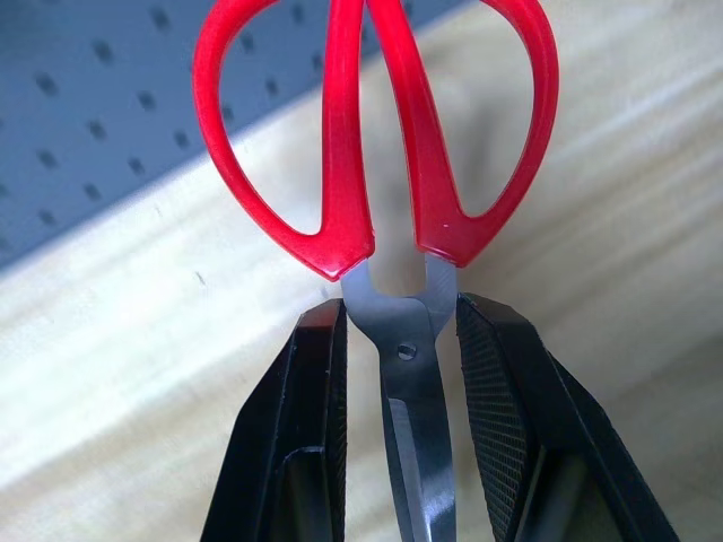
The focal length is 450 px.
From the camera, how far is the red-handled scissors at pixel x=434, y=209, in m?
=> 0.091 meters
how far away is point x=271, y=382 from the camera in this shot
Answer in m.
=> 0.072 meters
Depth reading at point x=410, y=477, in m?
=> 0.089 meters
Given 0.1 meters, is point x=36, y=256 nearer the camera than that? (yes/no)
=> no
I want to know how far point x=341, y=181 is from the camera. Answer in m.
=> 0.090 meters
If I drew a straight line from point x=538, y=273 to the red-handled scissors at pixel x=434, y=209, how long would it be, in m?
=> 0.087 meters
